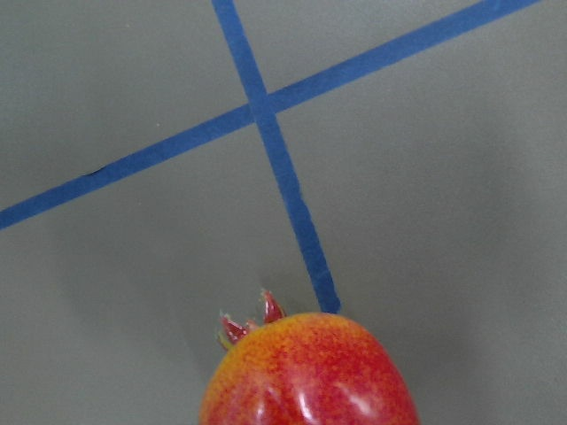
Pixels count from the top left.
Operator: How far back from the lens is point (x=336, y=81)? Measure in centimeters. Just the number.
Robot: 18.8
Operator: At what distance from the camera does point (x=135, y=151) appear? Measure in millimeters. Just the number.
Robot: 211
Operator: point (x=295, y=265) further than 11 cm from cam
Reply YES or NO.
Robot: YES
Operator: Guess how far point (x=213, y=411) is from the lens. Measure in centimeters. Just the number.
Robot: 13.5
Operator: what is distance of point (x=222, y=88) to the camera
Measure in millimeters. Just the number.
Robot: 201
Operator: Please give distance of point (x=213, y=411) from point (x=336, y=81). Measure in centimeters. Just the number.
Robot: 14.5
